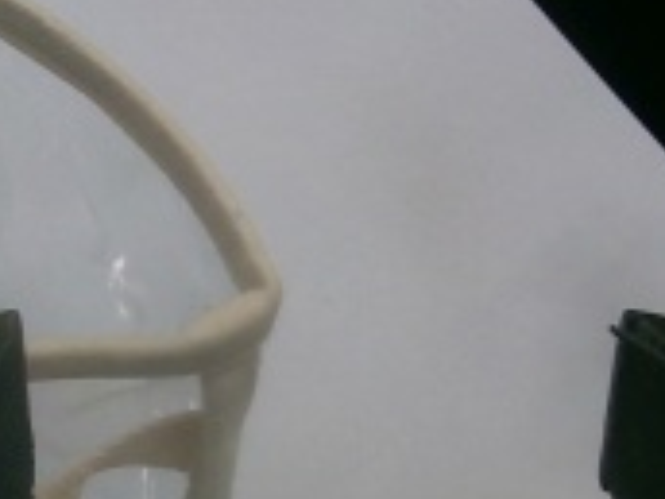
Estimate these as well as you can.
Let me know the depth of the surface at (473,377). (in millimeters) About 438 millimeters.
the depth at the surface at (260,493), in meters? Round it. Its depth is about 0.34 meters.
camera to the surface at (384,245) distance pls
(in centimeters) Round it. 46 centimeters.
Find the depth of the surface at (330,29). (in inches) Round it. I'd say 21 inches.
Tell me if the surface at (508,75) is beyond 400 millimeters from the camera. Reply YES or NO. YES
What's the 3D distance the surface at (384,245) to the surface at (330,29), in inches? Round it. Looks like 6 inches.
